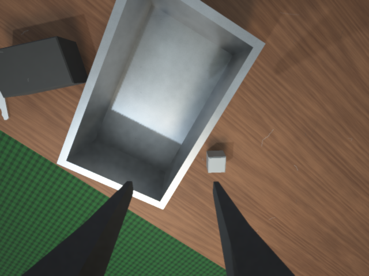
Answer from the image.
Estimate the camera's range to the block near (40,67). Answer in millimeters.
178
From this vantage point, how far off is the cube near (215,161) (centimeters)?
23
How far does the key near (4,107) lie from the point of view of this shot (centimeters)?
22
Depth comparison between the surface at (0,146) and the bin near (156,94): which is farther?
surface at (0,146)
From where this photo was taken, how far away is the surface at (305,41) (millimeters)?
205
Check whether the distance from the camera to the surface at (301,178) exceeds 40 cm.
no
